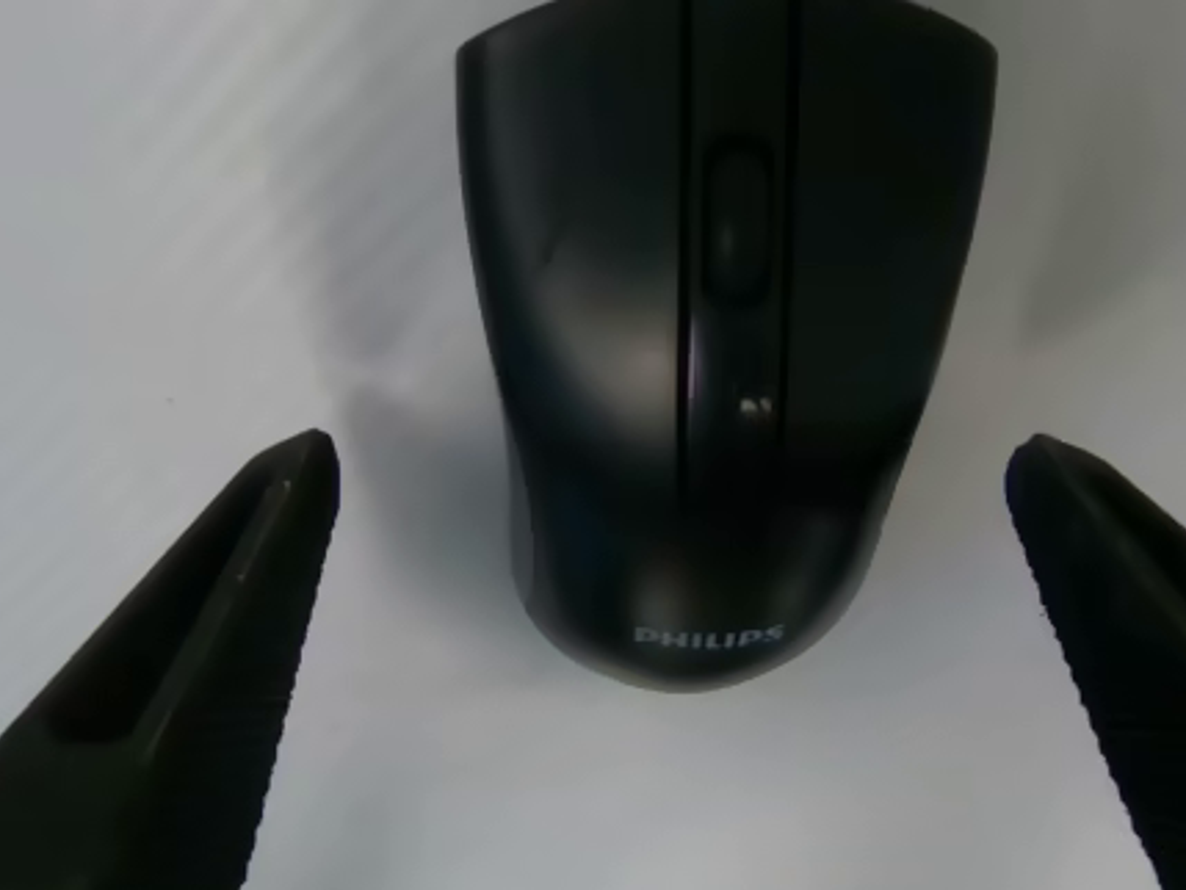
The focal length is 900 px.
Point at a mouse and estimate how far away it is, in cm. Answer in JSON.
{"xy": [725, 147], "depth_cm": 9.0}
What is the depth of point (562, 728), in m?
0.18
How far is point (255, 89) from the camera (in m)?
0.11
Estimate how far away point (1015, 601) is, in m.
0.17
